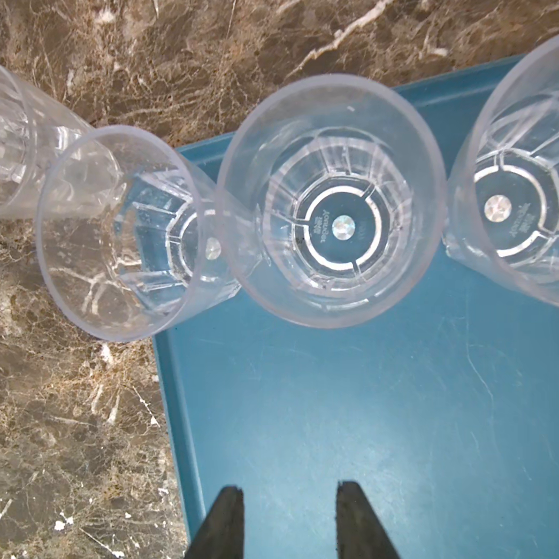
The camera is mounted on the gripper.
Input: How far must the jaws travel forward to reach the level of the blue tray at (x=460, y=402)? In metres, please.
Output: 0.104 metres or so.
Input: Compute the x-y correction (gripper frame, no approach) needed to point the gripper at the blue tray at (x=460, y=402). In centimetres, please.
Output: It's 10.0 centimetres right and 5.9 centimetres down.
